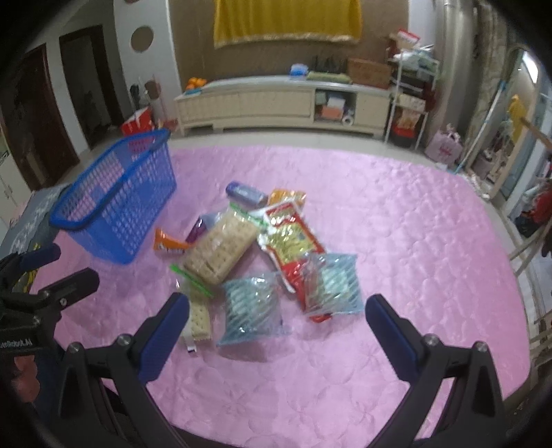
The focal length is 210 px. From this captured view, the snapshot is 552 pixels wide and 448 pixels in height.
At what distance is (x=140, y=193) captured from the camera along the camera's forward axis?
0.920 ft

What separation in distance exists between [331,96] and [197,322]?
158.7cm

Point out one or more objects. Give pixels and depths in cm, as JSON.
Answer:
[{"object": "big cracker pack", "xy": [219, 250], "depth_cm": 25.8}, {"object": "empty blue plastic basket", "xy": [117, 206], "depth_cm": 23.1}, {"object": "pink cover", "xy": [414, 224], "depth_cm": 31.2}]

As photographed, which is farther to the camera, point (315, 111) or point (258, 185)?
point (315, 111)

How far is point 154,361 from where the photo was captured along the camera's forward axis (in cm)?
6.4

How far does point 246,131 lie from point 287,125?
32.0 centimetres

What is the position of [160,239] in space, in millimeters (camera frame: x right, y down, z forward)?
(-174, 7, 283)

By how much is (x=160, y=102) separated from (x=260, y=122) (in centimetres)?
112.1

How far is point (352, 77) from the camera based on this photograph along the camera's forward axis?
1.121 meters

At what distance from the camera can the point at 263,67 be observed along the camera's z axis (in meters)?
1.336

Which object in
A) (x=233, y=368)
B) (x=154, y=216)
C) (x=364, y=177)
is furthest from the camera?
(x=364, y=177)

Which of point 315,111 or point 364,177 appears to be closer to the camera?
point 364,177

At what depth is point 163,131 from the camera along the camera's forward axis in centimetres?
31.8

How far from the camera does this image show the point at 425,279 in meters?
0.247

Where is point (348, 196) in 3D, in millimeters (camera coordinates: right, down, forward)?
(128, -67, 358)

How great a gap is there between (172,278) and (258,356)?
15.7 centimetres

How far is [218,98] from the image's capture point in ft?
4.230

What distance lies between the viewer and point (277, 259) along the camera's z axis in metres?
0.272
